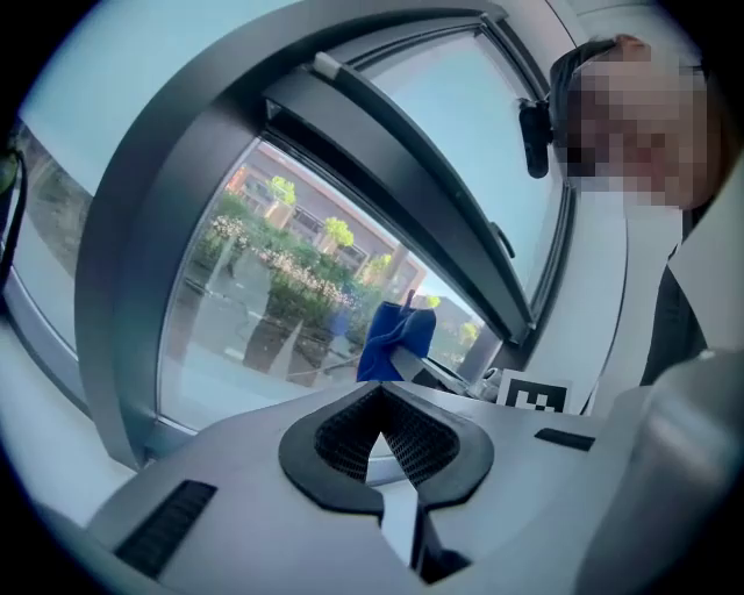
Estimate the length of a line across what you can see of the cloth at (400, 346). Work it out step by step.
True size ≈ 8.0 cm
Edges: (366, 336), (427, 354)
Size in the image = √((427 - 366)² + (354 - 336)²) = 64 px
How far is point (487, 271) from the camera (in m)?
0.32
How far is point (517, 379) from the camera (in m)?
0.11
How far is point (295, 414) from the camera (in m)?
0.07
